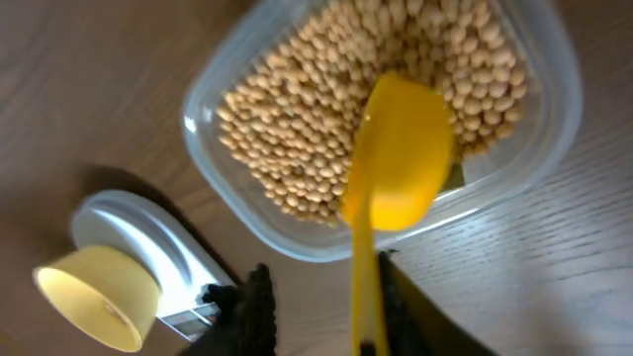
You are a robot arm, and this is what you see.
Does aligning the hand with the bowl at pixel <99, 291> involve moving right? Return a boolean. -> false
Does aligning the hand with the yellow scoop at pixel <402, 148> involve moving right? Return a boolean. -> true
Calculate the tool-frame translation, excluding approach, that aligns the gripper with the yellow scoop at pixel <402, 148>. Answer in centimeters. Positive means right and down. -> 3.2, -3.2
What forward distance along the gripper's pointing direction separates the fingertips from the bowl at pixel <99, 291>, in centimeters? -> 13.6
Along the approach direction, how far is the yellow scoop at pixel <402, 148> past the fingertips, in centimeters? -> 3.9
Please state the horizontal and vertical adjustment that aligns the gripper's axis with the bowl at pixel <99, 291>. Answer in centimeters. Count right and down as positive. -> -18.6, 13.4
